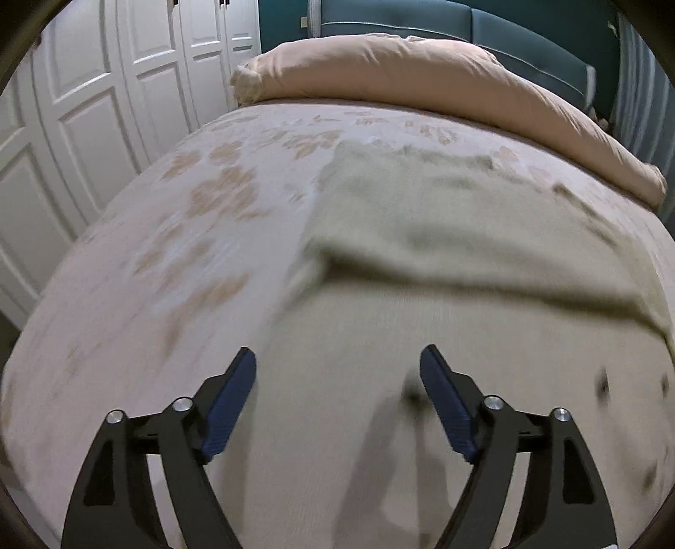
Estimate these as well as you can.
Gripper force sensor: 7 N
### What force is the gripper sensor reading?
7 N

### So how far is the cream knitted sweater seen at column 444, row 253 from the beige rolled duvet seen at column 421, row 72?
0.557 metres

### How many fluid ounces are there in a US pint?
16 US fluid ounces

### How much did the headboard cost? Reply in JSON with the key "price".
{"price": "can't tell from the photo"}

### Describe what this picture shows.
A two-fingered gripper is held over a pale, soft piece of fabric partly folded over on a patterned bed, with a rolled-up duvet, a headboard and white panelled doors behind.

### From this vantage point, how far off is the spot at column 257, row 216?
0.219 metres

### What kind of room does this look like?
It looks like a bedroom.

